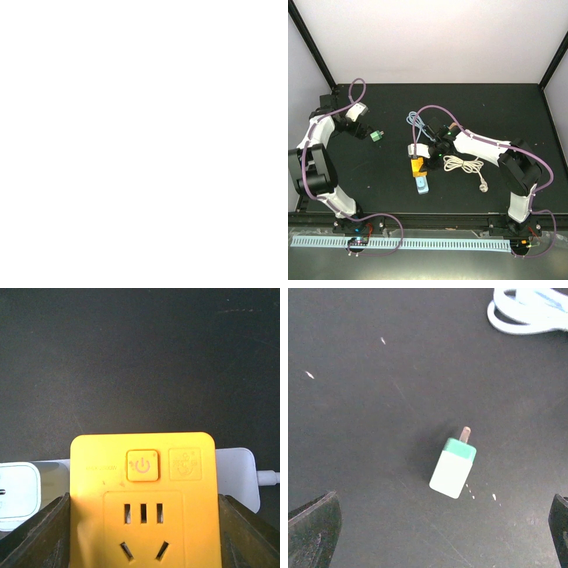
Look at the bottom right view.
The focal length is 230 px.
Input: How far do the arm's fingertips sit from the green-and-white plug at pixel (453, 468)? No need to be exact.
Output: 9 centimetres
